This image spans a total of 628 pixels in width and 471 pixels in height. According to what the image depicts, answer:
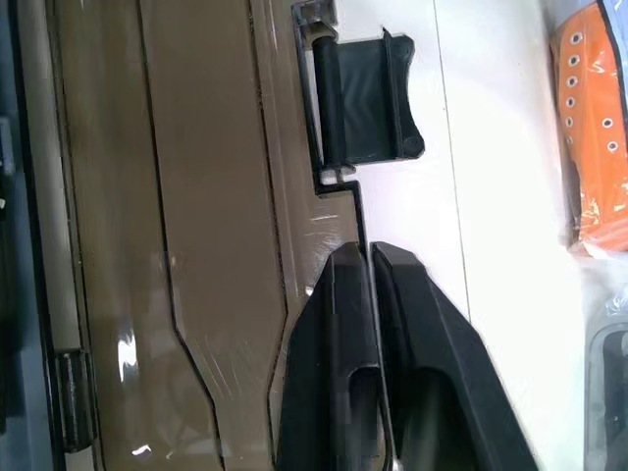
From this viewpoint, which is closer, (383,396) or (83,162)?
(383,396)

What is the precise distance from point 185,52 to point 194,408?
0.105m

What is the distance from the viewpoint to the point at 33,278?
0.102 metres

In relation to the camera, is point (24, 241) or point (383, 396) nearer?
point (383, 396)

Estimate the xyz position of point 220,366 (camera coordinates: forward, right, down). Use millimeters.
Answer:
(111, -25, 38)

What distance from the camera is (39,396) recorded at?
0.100 meters

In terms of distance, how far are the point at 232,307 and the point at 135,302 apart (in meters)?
0.029

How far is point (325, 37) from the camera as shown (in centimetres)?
10.4

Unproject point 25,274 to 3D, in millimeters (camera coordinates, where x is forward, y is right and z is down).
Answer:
(102, -76, 11)

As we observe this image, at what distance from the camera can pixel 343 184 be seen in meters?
0.104

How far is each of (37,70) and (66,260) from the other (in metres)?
0.055

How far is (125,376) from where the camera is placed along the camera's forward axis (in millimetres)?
112

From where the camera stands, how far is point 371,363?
0.061 metres

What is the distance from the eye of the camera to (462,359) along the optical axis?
0.203 ft

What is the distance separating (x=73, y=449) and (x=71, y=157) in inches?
3.22

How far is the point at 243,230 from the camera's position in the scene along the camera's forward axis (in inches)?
4.39

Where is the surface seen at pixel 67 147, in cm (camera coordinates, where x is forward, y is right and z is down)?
(11.3, -7.1, -2.6)

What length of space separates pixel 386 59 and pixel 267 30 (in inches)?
1.42

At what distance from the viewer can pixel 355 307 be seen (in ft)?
0.228

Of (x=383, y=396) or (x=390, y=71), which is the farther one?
(x=390, y=71)
